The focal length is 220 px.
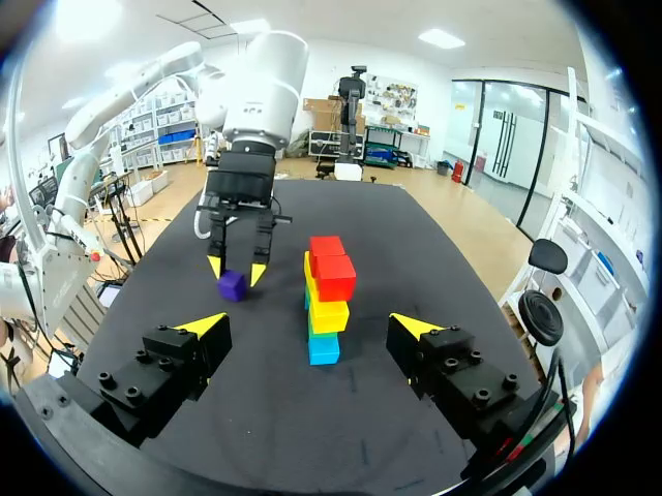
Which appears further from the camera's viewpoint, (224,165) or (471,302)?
(471,302)

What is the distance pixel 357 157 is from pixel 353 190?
3.279 meters

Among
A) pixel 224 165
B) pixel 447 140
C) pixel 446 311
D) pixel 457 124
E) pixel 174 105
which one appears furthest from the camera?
pixel 447 140

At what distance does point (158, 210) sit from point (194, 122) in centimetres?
235.3

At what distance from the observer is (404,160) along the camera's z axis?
386.3 cm

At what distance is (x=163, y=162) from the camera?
355.8 cm

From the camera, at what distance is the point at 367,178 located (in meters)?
3.148

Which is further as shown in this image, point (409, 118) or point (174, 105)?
point (409, 118)

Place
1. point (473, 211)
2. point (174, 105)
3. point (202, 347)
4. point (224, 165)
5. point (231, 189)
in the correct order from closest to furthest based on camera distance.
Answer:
point (202, 347) < point (231, 189) < point (224, 165) < point (473, 211) < point (174, 105)

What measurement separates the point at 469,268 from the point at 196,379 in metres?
0.473

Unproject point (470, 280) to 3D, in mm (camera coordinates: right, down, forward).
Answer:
(291, 76, 340)

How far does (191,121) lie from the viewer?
3255 mm

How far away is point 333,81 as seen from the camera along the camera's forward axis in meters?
3.295

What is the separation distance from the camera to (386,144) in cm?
381.6

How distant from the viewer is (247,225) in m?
0.454

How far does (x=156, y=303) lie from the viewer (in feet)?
0.859

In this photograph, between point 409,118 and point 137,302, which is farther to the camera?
point 409,118

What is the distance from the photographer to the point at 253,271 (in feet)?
0.953

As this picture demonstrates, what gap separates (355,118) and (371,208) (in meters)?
2.109

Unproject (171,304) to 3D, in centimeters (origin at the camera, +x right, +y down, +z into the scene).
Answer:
(-22.0, 9.6, 26.6)

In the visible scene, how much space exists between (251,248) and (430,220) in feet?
1.479

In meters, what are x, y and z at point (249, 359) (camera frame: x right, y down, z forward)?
(-0.078, 0.137, 0.219)

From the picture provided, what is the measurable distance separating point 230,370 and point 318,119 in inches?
152.86
